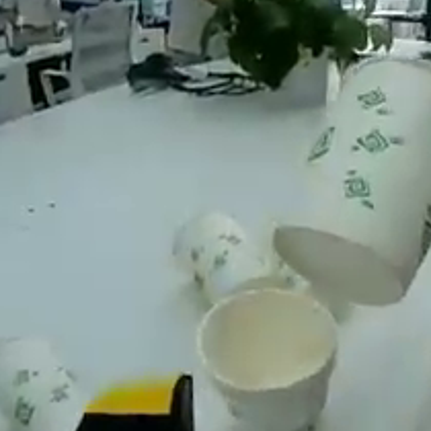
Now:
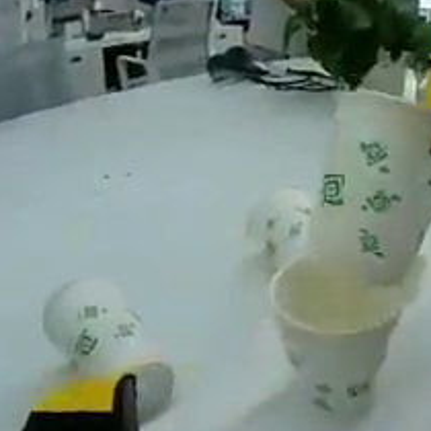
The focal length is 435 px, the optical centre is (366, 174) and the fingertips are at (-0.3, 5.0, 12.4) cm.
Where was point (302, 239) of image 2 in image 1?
[230, 269]
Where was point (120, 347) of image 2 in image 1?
[56, 413]
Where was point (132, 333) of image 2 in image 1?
[67, 395]
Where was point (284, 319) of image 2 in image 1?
[212, 372]
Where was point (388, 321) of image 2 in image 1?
[326, 365]
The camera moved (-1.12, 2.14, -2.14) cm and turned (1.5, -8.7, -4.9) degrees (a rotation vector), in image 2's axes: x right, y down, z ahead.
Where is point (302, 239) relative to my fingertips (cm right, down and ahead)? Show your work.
Same point in image 1: (230, 269)
Lens distortion: too large to triangulate
Depth ~ 34.9 cm
Right of the camera = (x - centre x) * depth / focal length = (302 - 366) * 34.9 / 435 = -5.1 cm
Down from the camera = (y - centre y) * depth / focal length = (239 - 174) * 34.9 / 435 = 5.2 cm
Offset = (right, down, depth) - fingertips = (-5.1, 5.2, 34.9) - (-0.3, 5.0, 12.4) = (-4.8, 0.2, 22.5) cm
Would closing now pinch that exact spot? no
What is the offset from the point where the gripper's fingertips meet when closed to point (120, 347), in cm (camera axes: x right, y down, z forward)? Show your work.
Same point in image 1: (56, 413)
Lens distortion: too large to triangulate
Depth ~ 21.4 cm
Right of the camera ~ -14.6 cm
Down from the camera ~ 10.3 cm
Offset = (right, down, depth) - fingertips = (-14.6, 10.3, 21.4) - (-0.3, 5.0, 12.4) = (-14.3, 5.3, 9.0) cm
Would closing now pinch that exact spot? no
